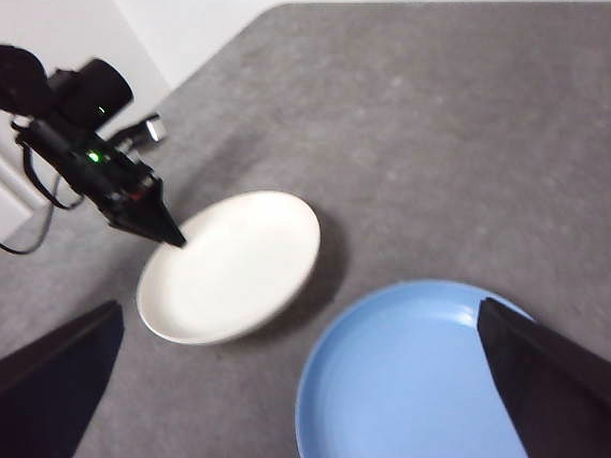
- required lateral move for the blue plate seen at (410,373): right
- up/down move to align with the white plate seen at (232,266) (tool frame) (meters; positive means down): 0.186
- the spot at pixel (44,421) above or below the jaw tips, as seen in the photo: below
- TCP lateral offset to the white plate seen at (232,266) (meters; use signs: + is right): -0.073
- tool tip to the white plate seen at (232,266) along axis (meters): 0.358
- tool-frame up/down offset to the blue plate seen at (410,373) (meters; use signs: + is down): 0.198
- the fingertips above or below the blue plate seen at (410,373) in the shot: above
